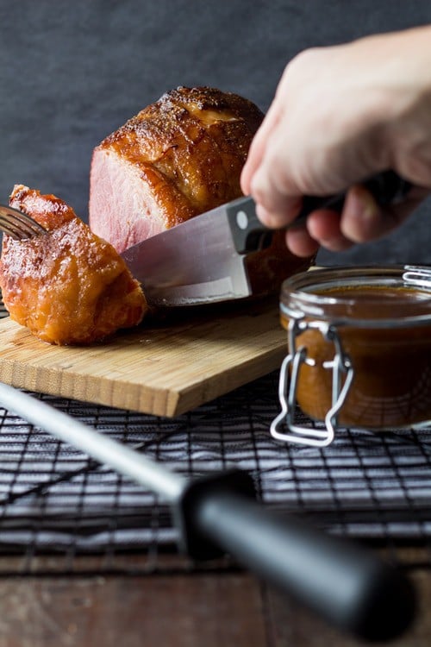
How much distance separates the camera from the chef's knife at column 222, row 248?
88.2cm.
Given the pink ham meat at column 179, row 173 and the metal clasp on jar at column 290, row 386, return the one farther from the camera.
The pink ham meat.
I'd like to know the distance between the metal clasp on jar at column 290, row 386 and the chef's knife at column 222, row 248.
12.5cm.
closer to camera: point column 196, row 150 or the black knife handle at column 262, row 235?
The black knife handle at column 262, row 235.
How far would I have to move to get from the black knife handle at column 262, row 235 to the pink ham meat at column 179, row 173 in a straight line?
15.4cm.
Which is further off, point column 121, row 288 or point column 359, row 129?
Point column 121, row 288.
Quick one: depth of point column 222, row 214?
85.9cm.
